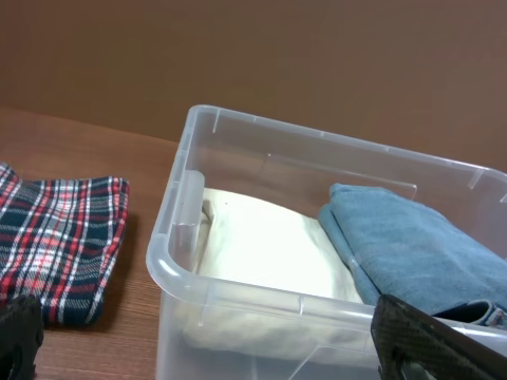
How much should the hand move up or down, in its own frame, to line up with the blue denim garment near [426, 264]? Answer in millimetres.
It's 103 mm down.
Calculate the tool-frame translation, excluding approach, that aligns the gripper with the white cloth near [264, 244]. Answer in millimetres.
Move the gripper 50 mm right and 112 mm down.
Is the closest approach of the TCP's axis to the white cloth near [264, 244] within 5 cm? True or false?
False.
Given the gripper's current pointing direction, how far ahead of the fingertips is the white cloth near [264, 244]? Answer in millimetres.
193 mm more.
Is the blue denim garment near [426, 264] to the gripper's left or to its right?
Right, judging by the image.
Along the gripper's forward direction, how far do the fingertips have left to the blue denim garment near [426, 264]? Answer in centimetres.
That'd be 15.1 cm.
